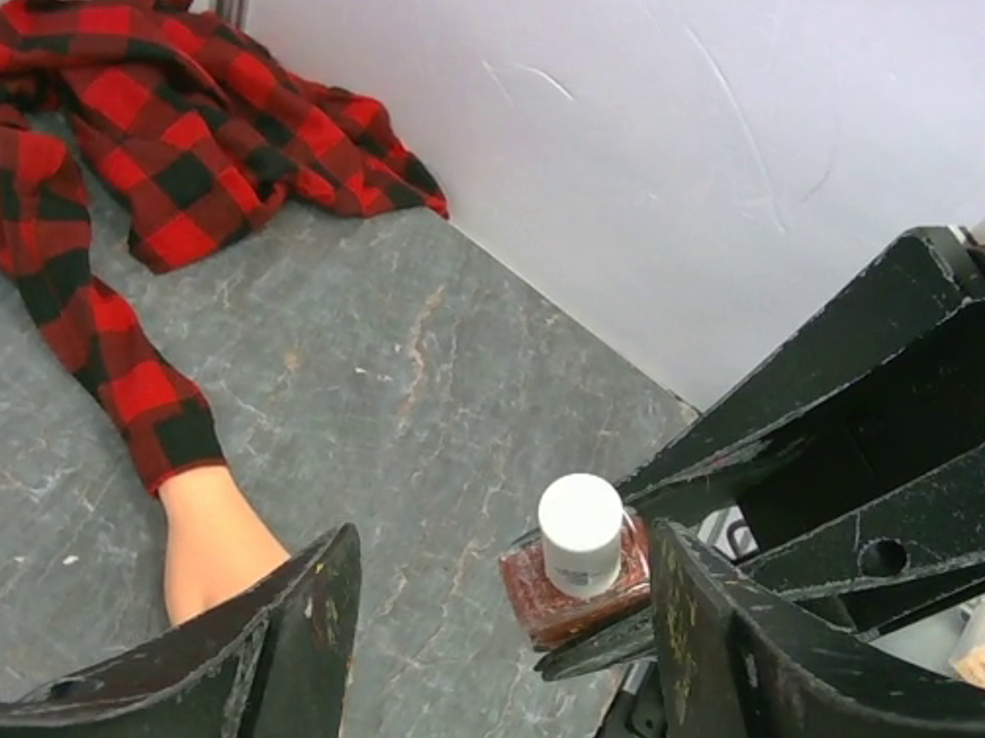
How far would my fingertips travel in a straight line to get to the bottle? Approx. 0.6 in
Is the gripper currently to the right of the white cap, so that it must move left? No
The white cap is how far from the camera? Approx. 5.6 in
